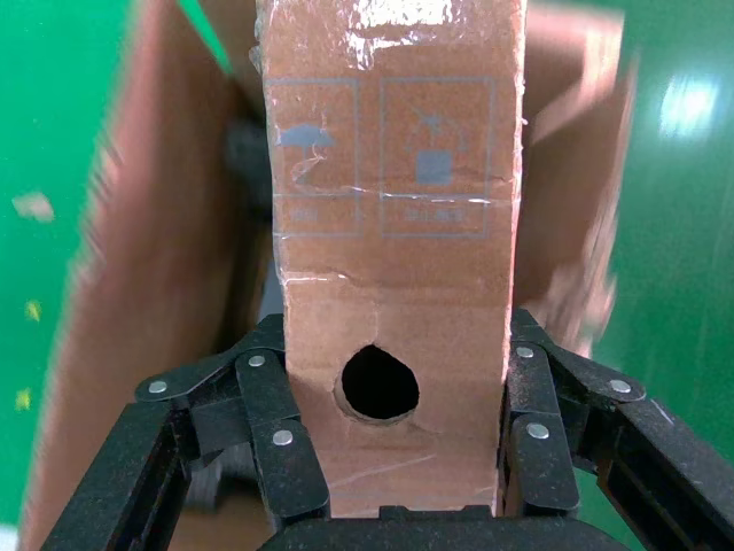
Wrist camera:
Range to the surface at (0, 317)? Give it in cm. 46.5 cm
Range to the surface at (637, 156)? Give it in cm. 45.4 cm
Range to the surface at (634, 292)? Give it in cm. 46.1 cm
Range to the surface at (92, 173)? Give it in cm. 45.7 cm
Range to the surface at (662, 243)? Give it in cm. 45.8 cm
